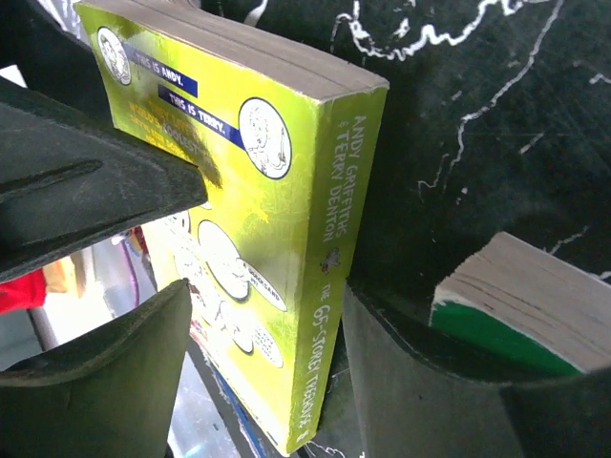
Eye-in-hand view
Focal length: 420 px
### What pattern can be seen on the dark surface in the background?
The dark surface has irregular, pale veins and speckles resembling those of marble.

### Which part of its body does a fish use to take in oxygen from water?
A fish generally uses its gills to take in oxygen from water.

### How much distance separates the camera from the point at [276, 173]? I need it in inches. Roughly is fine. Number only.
5

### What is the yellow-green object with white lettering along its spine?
A paperback book

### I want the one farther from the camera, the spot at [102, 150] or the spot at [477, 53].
spot at [102, 150]

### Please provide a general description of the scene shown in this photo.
Dark gripper fingers are positioned around a yellow-green paperback book above a black surface with pale, vein-like lines. Part of another book with a green cover is visible at the right. Various colourful items appear less distinctly along the left side.

